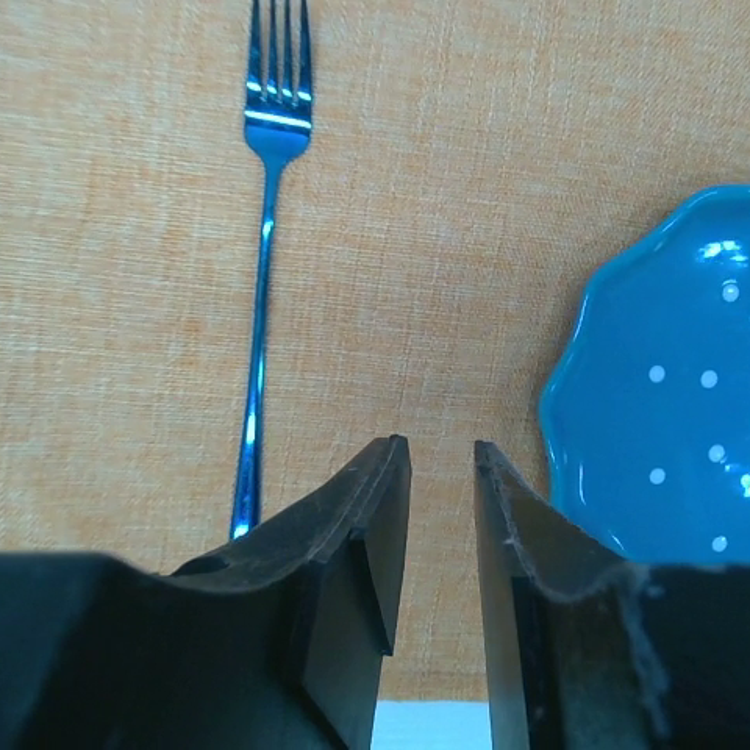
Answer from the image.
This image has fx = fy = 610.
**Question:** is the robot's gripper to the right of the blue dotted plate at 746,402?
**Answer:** No.

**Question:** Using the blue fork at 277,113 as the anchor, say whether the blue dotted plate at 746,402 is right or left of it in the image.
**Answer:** Right.

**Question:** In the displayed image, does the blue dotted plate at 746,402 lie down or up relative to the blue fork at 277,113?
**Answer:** Down.

